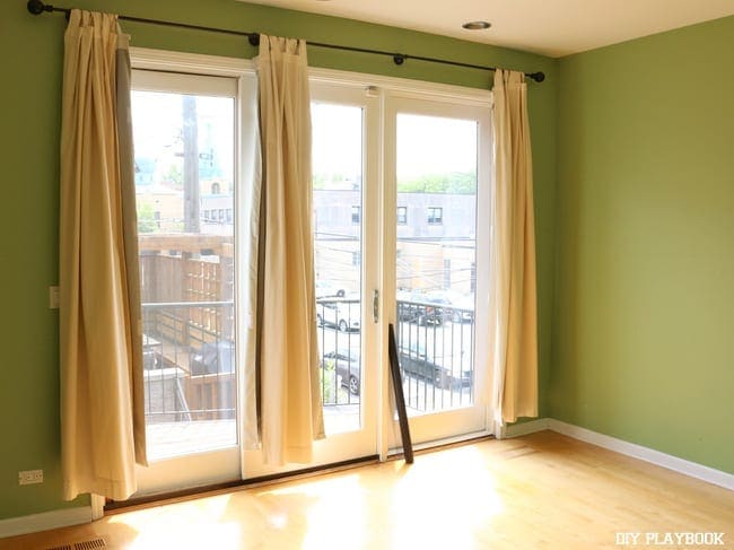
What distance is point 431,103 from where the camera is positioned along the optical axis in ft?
13.7

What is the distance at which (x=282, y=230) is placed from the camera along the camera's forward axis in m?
3.46

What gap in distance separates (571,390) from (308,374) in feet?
6.83

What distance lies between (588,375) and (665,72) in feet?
6.57

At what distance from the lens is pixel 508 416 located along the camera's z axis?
14.5 feet

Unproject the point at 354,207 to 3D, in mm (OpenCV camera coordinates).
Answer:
(-77, -404, 3953)

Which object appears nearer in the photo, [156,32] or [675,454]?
[156,32]

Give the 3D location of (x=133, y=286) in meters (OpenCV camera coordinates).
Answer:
(-1.11, 0.05, 3.16)

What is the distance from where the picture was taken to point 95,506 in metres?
3.27

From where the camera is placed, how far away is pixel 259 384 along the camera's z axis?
3.55 metres

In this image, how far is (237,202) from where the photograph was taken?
141 inches

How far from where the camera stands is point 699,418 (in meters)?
3.89

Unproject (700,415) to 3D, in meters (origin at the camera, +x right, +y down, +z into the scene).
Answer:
(1.96, 0.82, 3.88)

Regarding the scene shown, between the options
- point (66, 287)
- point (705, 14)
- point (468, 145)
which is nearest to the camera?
point (66, 287)

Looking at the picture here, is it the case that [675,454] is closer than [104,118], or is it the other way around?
[104,118]

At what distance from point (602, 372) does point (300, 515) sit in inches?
89.7

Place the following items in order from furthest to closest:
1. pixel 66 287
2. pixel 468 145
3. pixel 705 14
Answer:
pixel 468 145 → pixel 705 14 → pixel 66 287

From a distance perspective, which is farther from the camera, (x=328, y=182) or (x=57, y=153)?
(x=328, y=182)

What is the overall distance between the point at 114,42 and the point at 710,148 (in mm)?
3225

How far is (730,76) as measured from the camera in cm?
366

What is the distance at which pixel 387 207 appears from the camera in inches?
159

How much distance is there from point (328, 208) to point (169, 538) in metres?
1.92

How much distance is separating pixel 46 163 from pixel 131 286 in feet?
2.24
